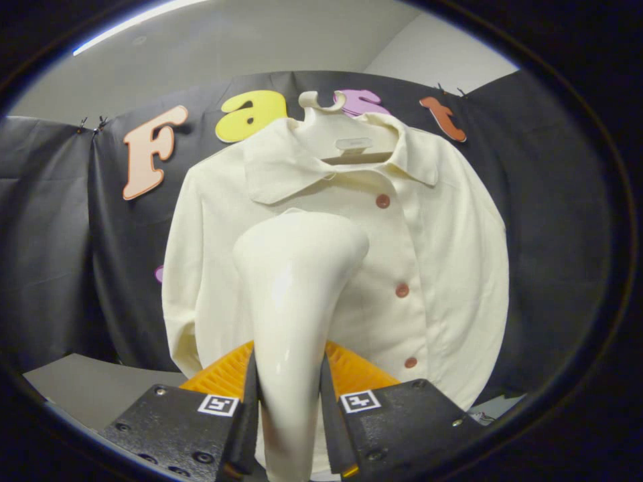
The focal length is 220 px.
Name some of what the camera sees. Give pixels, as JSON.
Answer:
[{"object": "steamer", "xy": [293, 294]}, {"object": "hanger", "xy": [326, 110]}]

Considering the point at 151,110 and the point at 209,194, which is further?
the point at 151,110

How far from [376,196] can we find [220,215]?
5.92 inches

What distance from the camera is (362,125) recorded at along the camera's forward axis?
9.72 inches

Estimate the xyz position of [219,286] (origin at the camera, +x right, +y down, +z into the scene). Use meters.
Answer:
(-0.088, 0.046, 0.172)

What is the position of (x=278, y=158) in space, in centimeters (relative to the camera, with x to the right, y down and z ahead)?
(-4.0, -9.4, 20.1)

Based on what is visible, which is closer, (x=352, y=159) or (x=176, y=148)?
(x=352, y=159)

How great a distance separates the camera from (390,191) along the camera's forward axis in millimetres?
202

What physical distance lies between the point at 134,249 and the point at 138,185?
0.217 metres

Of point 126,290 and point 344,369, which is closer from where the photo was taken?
point 344,369

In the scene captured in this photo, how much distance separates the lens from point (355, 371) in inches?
3.59

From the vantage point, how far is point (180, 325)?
6.05 inches

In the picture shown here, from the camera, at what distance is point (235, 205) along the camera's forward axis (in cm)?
19.3

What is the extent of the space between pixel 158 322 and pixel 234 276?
0.497 m

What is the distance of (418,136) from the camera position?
26.7cm

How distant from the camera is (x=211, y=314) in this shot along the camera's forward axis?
16.4cm

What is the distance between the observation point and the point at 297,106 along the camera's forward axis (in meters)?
0.548

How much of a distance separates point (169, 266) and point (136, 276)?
449mm
